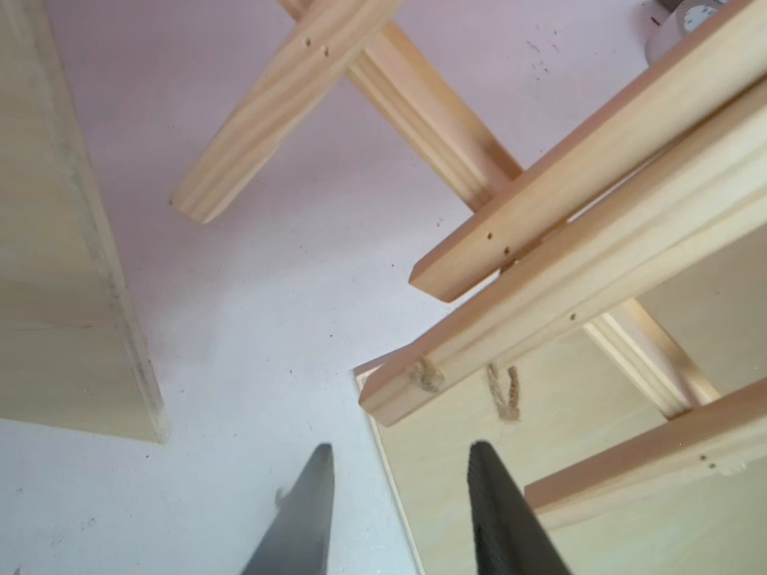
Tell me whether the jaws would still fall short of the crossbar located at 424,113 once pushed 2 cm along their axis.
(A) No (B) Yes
(B) Yes
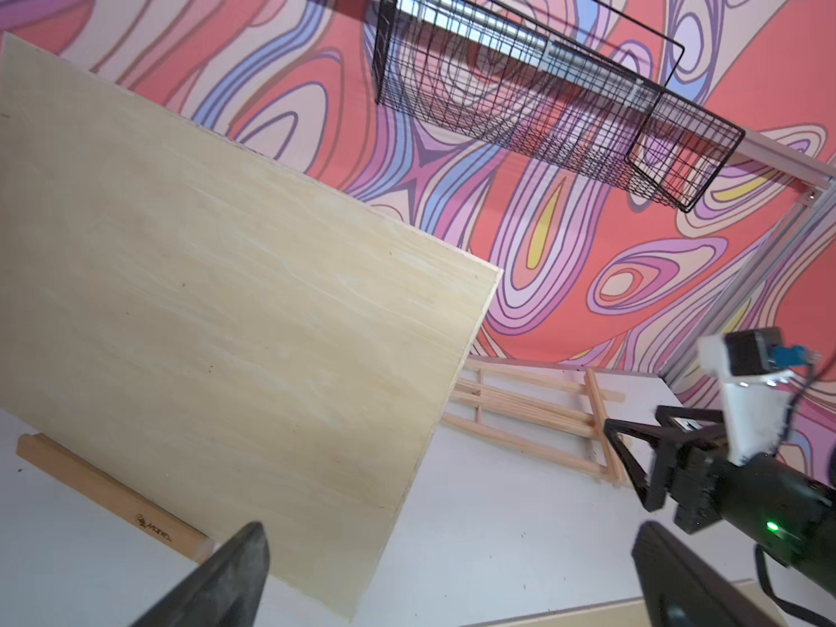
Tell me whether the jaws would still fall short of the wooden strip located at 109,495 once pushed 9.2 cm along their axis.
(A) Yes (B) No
(A) Yes
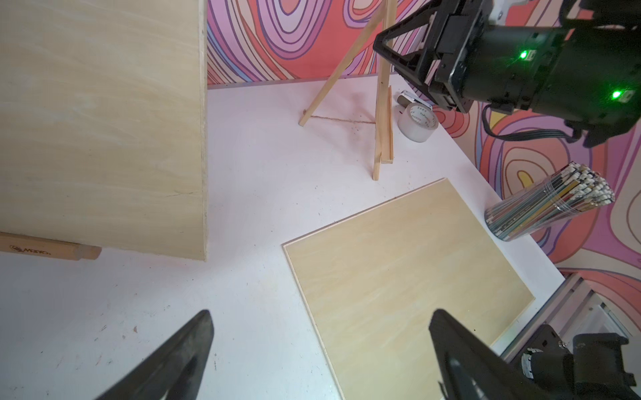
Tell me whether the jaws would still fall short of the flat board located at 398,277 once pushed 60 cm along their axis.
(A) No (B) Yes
(A) No
